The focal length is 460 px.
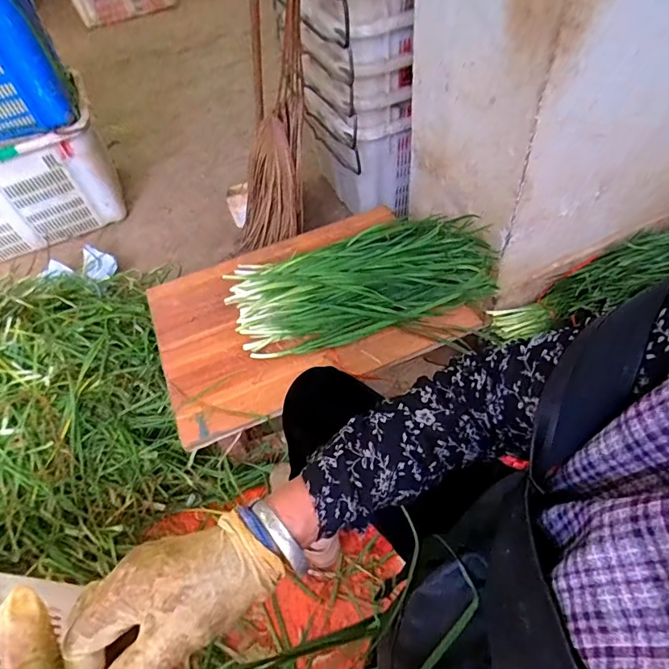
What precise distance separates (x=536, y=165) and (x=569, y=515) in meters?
0.67

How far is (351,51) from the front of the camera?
34.46 inches

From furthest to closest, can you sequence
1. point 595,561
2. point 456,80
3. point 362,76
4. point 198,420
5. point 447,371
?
point 362,76, point 456,80, point 198,420, point 447,371, point 595,561

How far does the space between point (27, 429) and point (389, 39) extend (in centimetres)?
104.8

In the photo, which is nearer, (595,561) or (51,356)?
(595,561)

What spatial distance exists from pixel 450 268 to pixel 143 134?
1.40m

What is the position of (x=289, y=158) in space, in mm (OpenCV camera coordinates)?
(-101, -399, 1039)

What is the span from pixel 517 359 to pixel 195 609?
26.4cm

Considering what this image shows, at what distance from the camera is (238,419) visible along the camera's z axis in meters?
0.73

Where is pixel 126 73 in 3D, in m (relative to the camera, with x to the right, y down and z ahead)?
(-0.811, -1.018, 1.793)

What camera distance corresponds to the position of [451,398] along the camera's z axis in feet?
1.16

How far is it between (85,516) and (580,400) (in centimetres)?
92.1

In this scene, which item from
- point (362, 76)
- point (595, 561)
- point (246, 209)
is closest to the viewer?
point (595, 561)

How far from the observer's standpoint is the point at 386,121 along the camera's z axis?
1037 mm

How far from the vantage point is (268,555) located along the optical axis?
0.28m

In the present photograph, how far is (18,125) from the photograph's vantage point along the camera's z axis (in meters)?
1.14

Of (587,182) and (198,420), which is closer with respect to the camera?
(198,420)

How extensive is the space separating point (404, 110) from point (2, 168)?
3.359 feet

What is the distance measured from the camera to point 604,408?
26.5 cm

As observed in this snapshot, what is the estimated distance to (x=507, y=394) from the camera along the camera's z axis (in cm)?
33.3

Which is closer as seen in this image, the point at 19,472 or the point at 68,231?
the point at 19,472

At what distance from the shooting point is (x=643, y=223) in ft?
3.33

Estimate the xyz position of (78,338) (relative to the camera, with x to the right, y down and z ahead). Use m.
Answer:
(-0.562, 0.008, 1.008)
